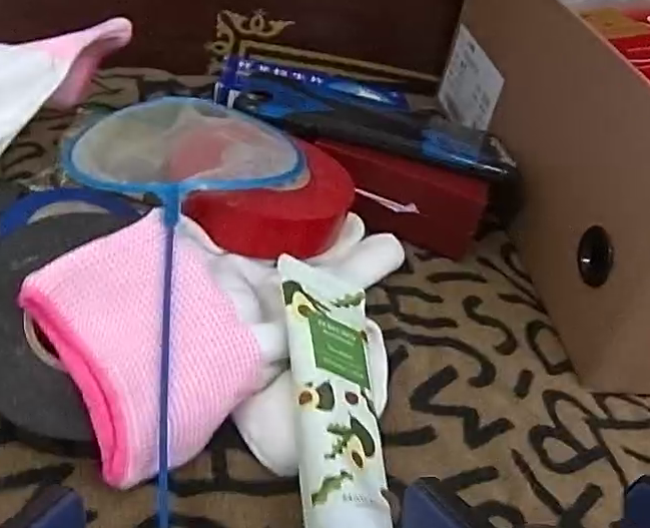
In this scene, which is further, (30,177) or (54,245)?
(30,177)

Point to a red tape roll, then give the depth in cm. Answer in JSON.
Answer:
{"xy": [289, 212], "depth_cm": 27.8}

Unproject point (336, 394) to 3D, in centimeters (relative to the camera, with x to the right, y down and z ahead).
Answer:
(0.4, 3.9, 22.5)

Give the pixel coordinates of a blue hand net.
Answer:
[183, 147]

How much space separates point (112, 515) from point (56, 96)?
22.7 cm

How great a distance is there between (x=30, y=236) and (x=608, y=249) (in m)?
0.224

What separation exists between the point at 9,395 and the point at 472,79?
0.338 m

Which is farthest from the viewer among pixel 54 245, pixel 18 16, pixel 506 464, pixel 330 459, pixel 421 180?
pixel 18 16

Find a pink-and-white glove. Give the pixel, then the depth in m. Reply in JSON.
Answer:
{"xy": [140, 348], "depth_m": 0.212}

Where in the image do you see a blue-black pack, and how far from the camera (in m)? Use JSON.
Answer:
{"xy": [319, 93], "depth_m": 0.376}

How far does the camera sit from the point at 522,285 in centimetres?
35.5

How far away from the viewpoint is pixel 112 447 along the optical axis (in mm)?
197

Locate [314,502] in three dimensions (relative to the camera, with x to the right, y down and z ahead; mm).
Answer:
(-2, 66, 200)

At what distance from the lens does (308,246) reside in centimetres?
28.7

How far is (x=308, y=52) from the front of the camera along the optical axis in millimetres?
475

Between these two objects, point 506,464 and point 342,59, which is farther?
point 342,59

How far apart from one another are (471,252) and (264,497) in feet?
0.611

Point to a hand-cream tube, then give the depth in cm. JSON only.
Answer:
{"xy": [336, 397], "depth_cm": 22.4}

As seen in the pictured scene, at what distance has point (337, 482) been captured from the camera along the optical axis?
0.661 ft

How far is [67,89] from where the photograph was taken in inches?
13.77

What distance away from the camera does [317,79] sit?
16.95 inches

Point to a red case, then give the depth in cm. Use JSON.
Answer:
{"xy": [420, 196], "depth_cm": 33.8}

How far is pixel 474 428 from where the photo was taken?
0.264m
